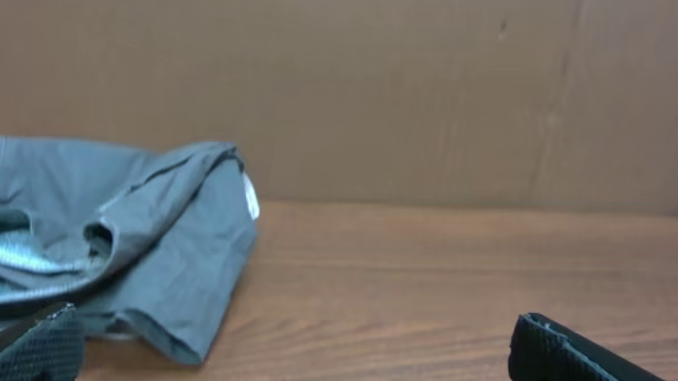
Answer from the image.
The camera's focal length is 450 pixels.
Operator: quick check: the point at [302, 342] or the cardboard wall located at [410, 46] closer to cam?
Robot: the point at [302, 342]
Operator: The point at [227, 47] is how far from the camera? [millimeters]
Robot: 553 millimeters
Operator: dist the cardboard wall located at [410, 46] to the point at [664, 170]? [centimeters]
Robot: 44.5 centimeters
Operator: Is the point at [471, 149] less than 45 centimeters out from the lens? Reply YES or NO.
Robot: NO
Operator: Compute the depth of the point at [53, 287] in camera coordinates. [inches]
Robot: 11.8 inches
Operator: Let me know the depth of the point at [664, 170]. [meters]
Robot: 0.716 meters
